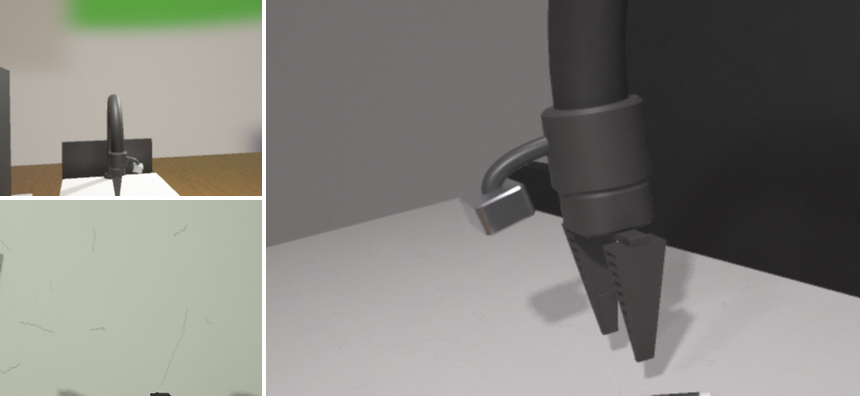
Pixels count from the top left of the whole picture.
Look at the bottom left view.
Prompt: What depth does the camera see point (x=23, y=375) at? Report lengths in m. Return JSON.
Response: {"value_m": 0.158}

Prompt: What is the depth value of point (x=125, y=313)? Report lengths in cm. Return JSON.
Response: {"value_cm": 15.4}

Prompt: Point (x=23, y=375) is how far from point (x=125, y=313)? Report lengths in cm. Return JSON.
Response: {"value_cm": 4.6}

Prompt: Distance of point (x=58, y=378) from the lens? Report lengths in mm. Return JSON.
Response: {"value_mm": 160}

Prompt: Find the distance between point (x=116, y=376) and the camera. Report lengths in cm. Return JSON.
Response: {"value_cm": 16.2}

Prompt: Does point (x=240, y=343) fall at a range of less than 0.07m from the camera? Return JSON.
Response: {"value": false}

